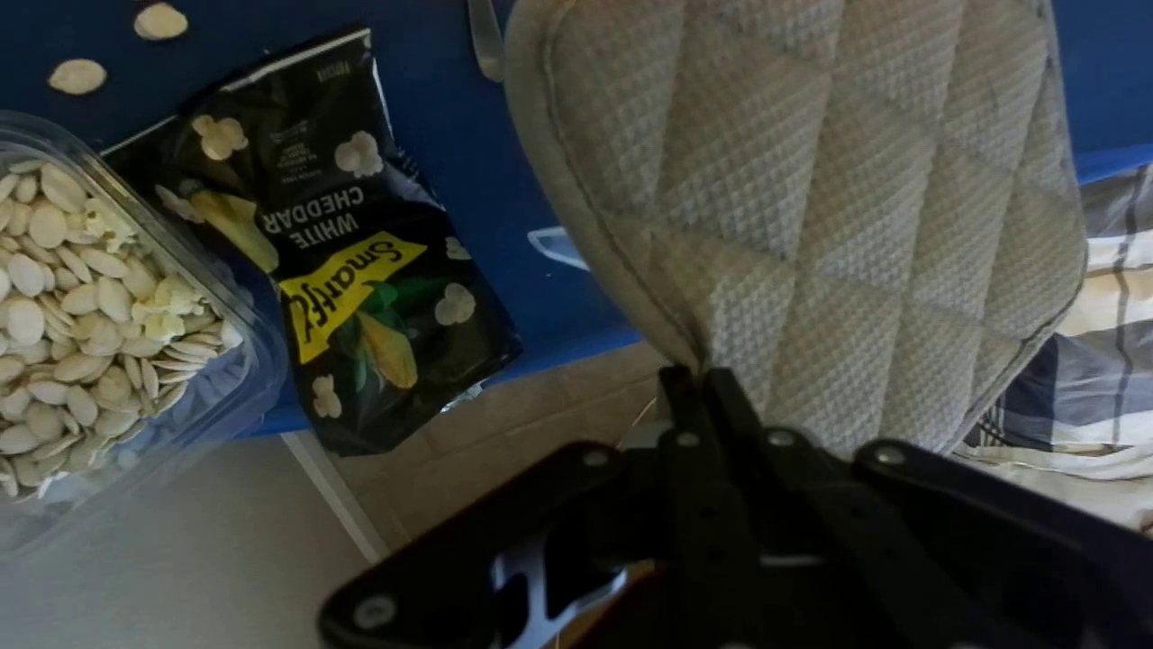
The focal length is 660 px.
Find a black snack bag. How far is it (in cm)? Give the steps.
Pixel: (277, 165)
Opposite edges: (231, 83), (436, 412)
Span in pixels = sqrt((436 - 231)^2 + (412 - 83)^2) = 388 px
True span ≈ 16.5 cm
Distance = focal length * true span / span in pixels = 660 * 16.5 / 388 = 28.1 cm
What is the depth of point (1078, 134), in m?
0.404
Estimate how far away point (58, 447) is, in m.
0.299
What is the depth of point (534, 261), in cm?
35.7
